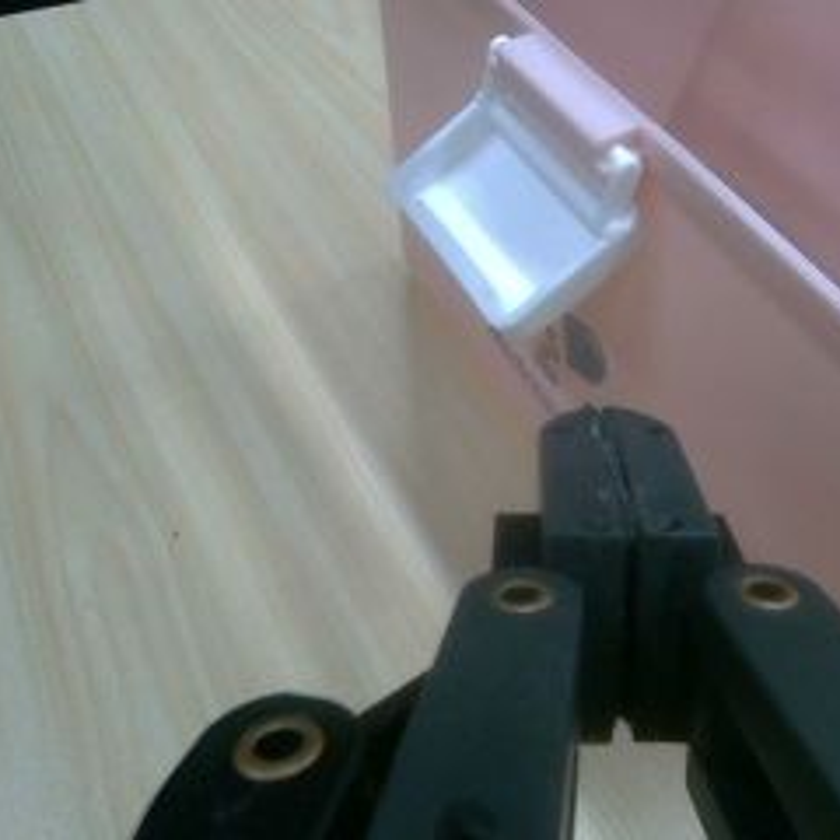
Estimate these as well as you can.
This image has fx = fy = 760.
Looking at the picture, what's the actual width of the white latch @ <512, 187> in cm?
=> I'd put it at 4.1 centimetres.
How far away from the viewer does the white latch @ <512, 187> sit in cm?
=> Around 14.1 centimetres.
